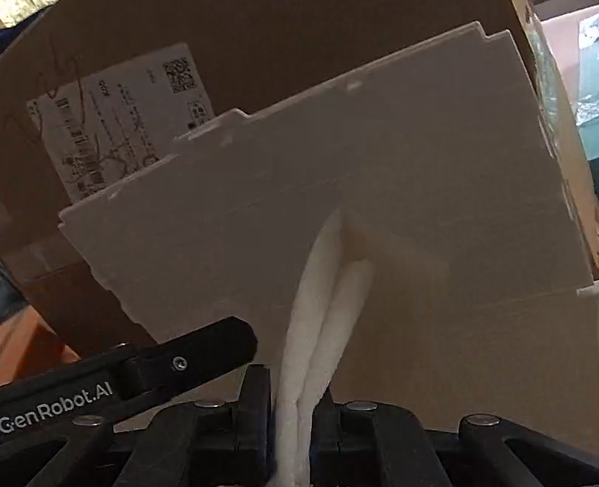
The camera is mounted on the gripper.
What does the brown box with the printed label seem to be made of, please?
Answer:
It seems to be made of cardboard.
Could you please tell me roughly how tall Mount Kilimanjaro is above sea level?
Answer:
Mount Kilimanjaro is about 5,895 metres above sea level.
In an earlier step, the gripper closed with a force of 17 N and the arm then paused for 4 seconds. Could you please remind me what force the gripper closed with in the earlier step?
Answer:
The gripper closed with a force of 17 N.
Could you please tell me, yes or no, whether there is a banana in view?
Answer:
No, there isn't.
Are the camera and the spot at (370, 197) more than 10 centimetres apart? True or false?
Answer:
true
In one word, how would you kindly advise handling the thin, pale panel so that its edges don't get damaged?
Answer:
Gently
